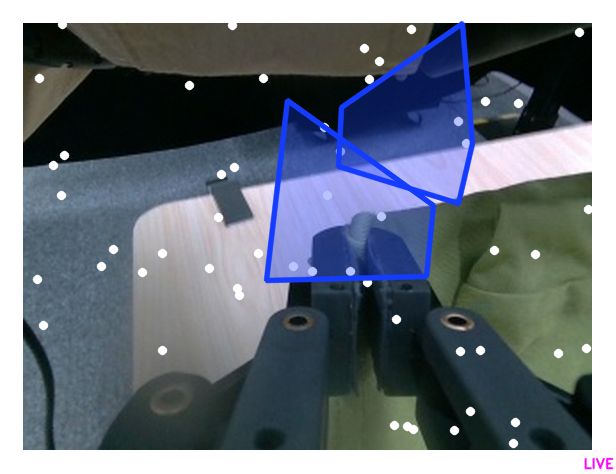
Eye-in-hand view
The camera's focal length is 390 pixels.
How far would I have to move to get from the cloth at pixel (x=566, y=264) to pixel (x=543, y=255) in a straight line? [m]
approx 0.006 metres
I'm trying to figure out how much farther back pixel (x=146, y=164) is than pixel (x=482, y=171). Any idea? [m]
That's about 1.118 metres.
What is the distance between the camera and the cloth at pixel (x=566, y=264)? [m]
I'd estimate 0.098 metres.
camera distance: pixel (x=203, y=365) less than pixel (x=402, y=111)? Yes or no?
Yes
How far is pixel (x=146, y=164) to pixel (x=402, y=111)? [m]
Somewhere around 0.980 metres.
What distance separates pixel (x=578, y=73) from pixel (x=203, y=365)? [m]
Around 1.525 metres.
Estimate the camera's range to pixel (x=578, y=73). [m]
About 1.236 metres from the camera.
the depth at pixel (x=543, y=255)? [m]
0.100 metres or so.
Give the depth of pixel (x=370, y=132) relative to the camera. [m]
About 1.508 metres.
